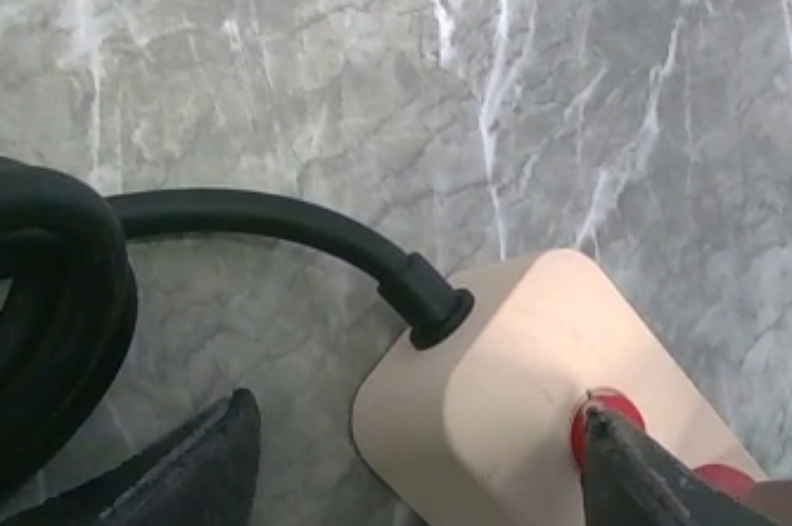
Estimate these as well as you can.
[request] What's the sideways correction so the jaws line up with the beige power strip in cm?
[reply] Right 0.8 cm.
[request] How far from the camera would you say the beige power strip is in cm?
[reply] 14.2 cm.
